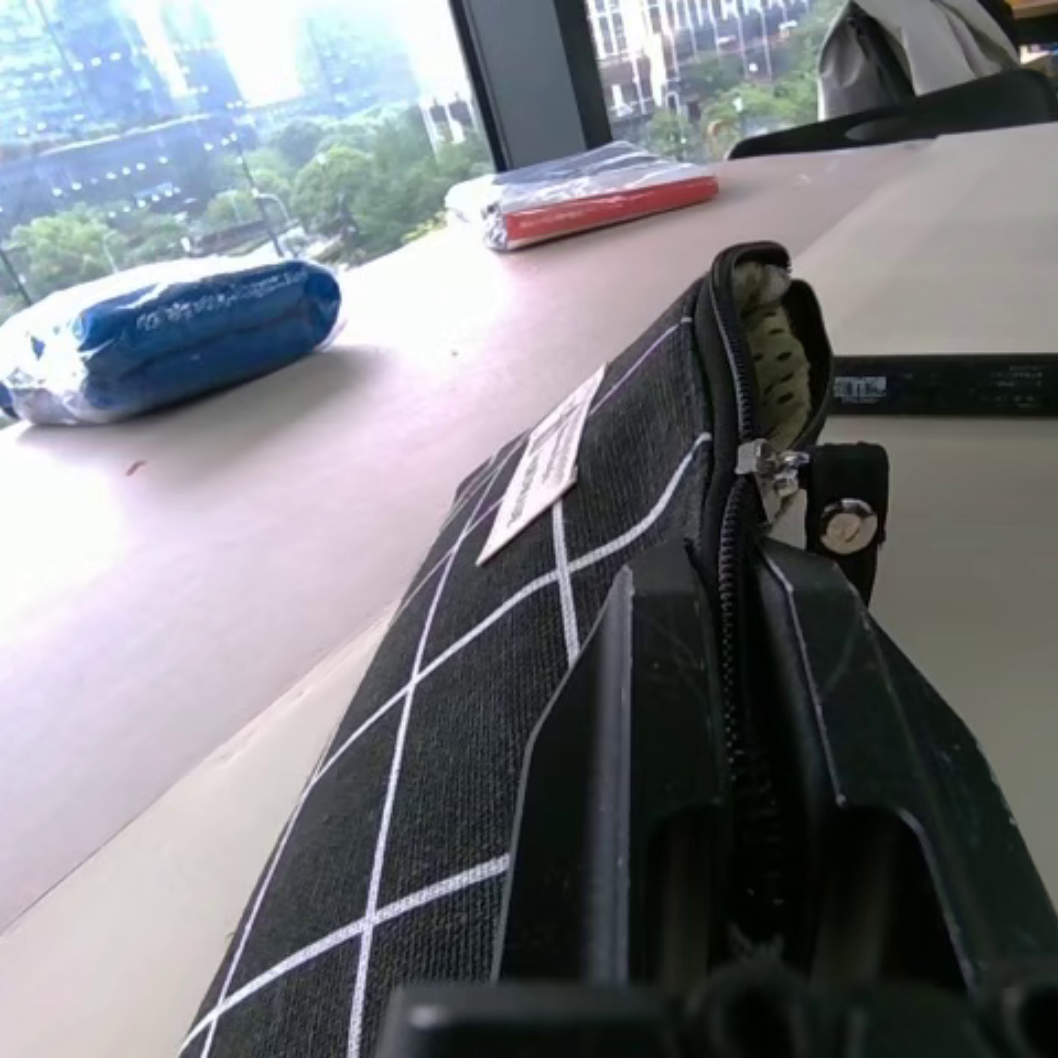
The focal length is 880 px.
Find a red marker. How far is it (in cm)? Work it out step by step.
Location: (997, 384)
Endpoints: (1023, 355), (1023, 415)
Size in the image = 415 - 355 = 60 px
Physical size ~ 1.6 cm
Depth = focal length * physical size / size in the image = 880 * 1.6 / 60 = 23.5 cm
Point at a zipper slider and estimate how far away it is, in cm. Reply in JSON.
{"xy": [772, 468], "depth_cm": 11.4}
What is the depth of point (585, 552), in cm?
13.4
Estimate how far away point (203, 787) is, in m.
0.19
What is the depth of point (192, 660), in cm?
23.4
